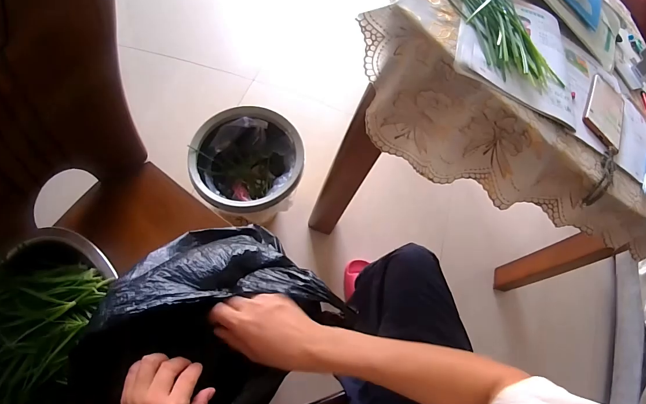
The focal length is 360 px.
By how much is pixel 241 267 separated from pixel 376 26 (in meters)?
0.34

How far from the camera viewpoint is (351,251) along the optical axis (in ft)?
3.38

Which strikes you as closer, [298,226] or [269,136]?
[269,136]

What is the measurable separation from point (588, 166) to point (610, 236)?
0.531 feet

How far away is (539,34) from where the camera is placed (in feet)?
1.40

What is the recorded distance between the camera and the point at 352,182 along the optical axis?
2.472 ft

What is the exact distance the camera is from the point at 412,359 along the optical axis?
0.30 meters

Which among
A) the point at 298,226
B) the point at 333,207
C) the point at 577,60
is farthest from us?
the point at 298,226

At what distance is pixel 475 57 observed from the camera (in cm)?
37.4

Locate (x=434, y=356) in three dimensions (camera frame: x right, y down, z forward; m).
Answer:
(0.100, 0.143, 0.297)

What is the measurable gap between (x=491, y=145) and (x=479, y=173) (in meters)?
0.06

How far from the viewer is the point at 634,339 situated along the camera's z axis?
0.85 m

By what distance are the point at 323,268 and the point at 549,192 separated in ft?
2.33

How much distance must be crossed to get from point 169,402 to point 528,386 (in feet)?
1.02

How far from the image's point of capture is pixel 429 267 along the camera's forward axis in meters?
0.55

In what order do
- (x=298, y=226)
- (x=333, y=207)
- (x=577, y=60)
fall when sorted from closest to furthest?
(x=577, y=60), (x=333, y=207), (x=298, y=226)

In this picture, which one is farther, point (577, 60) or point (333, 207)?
point (333, 207)

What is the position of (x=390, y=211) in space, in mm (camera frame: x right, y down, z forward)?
(212, 30, 1112)

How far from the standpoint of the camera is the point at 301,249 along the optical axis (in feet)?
3.41

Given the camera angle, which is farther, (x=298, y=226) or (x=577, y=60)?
(x=298, y=226)

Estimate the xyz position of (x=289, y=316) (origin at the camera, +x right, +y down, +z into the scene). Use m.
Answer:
(-0.034, 0.108, 0.327)

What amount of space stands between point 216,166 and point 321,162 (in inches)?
15.54

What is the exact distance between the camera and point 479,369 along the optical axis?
10.87 inches
